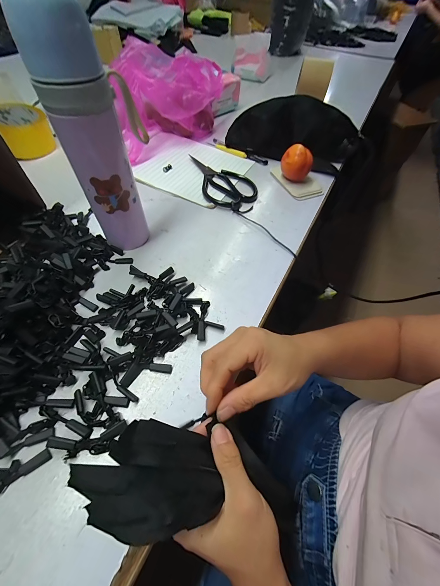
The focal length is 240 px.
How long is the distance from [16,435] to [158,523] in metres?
0.170

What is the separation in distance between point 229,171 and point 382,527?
509 millimetres

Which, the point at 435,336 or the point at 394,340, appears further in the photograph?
the point at 394,340

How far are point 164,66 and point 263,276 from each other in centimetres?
46.5

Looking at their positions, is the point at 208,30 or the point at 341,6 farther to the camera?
the point at 341,6

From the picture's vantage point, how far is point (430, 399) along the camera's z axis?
0.188 meters

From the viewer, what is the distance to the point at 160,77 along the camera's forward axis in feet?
1.504

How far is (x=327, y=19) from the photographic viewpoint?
54.77 inches

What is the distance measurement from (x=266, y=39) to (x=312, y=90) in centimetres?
22.0

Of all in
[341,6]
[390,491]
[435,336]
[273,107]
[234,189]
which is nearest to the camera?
[390,491]

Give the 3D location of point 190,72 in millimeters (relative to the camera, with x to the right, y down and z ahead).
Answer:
(-58, -441, 471)

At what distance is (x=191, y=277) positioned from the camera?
13.16 inches

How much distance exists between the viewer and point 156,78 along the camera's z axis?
17.41 inches

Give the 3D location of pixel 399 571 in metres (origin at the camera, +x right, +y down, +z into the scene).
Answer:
(0.113, 0.175, 0.148)

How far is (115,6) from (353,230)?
195.8 centimetres

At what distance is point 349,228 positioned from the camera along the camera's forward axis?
1983 mm

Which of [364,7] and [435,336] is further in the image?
[364,7]

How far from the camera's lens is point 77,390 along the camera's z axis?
0.241 metres

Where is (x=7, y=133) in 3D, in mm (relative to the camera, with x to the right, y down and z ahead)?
(-405, -305, 450)

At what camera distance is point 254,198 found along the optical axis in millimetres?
435

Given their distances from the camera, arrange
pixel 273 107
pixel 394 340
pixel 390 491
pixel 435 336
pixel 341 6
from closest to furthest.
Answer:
pixel 390 491, pixel 435 336, pixel 394 340, pixel 273 107, pixel 341 6

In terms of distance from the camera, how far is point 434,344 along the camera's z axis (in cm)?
25.2

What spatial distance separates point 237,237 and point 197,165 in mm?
217
